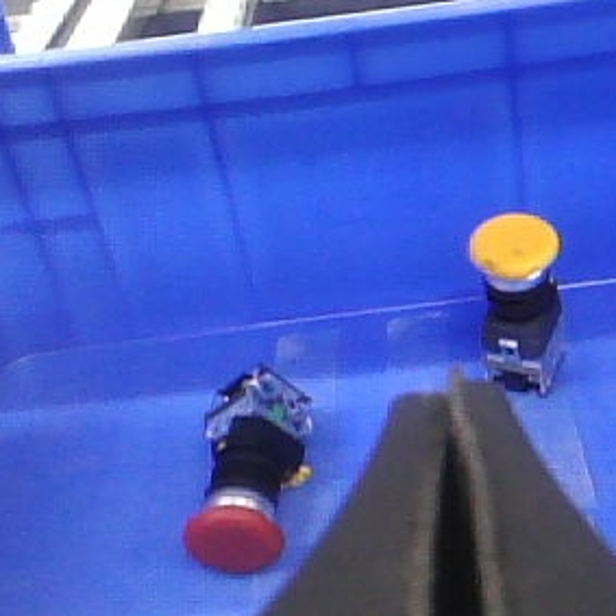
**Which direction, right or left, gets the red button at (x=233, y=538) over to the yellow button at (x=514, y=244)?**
Right

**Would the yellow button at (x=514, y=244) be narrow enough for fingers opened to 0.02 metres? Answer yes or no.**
No

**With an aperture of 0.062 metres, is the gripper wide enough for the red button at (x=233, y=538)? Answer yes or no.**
Yes

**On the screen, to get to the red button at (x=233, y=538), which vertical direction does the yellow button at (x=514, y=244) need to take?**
Down

